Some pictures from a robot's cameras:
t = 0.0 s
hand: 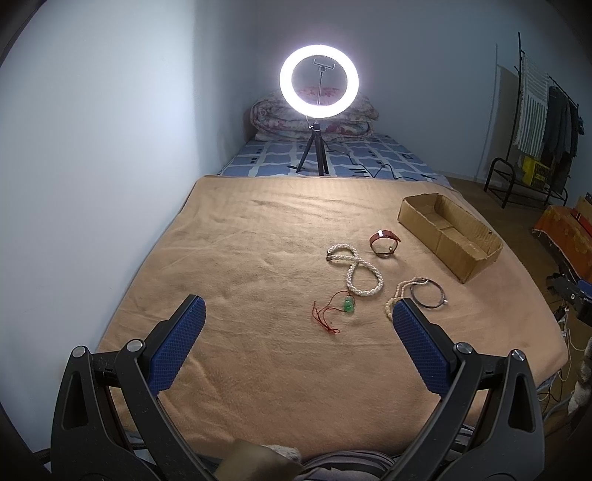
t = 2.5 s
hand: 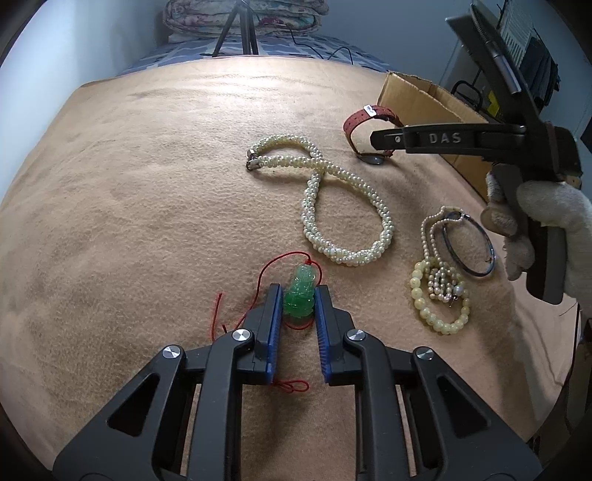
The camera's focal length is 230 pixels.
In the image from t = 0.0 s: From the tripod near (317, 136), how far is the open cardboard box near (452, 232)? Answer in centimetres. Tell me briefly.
They're about 52.7 cm apart.
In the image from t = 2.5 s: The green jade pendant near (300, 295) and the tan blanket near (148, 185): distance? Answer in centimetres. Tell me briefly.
Around 14.6 cm.
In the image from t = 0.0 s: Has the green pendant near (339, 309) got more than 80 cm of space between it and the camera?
nope
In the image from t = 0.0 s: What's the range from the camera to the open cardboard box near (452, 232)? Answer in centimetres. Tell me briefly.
About 52.1 cm from the camera.
